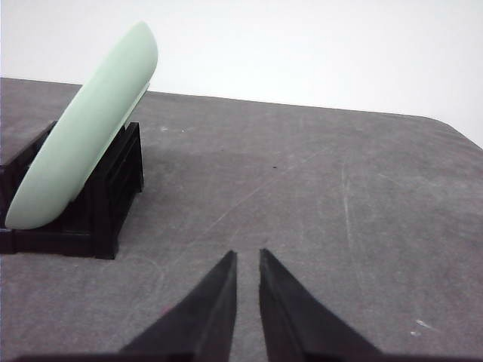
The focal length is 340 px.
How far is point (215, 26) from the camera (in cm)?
64.2
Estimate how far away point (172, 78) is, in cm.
68.8
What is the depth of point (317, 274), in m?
0.30
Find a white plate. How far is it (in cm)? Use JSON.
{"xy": [91, 121], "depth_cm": 21.2}
